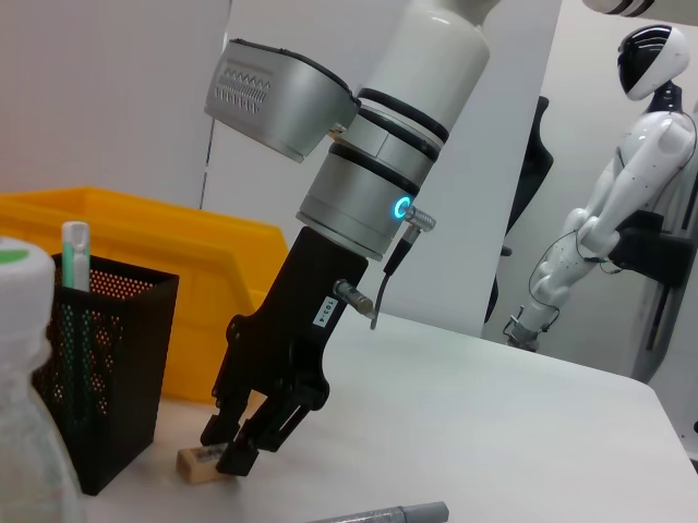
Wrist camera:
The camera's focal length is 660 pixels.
| Distance (the green-capped stick located at (75,263), the surface at (205,493)) (inches) | 5.9 |
| the eraser located at (204,463) depth from viewpoint (inches) | 15.0 |
| closer to camera (the surface at (218,167) vs the surface at (205,493)) | surface at (205,493) |
| the green-capped stick located at (75,263) camera range (inches) | 15.0 |
| the surface at (263,167) farther than the surface at (435,353) by (inches) | 6.3 |
| farther item, the surface at (611,416) vs the surface at (264,206) | surface at (264,206) |
